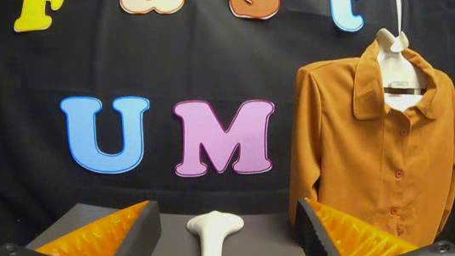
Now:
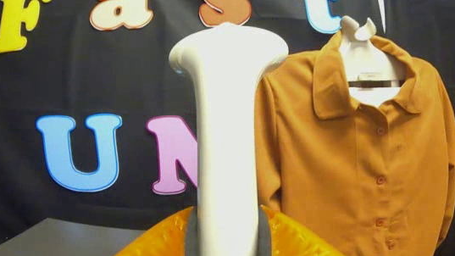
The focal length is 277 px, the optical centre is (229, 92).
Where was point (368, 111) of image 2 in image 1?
[396, 115]
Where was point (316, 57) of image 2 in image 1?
[357, 64]
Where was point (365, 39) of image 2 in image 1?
[398, 51]
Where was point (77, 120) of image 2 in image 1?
[104, 102]
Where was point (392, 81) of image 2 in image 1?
[415, 89]
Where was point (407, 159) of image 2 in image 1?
[421, 158]
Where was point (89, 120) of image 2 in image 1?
[116, 103]
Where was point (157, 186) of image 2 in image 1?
[179, 169]
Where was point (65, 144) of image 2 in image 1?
[90, 126]
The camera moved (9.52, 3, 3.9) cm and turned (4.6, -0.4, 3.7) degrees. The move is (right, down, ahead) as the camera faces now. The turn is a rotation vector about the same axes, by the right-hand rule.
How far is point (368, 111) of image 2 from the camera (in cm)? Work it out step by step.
Same point in image 1: (396, 115)
Lens distortion: too large to triangulate
Depth ~ 40.8 cm
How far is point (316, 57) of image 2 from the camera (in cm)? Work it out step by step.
Same point in image 1: (357, 64)
Lens distortion: too large to triangulate
Depth ~ 44.3 cm
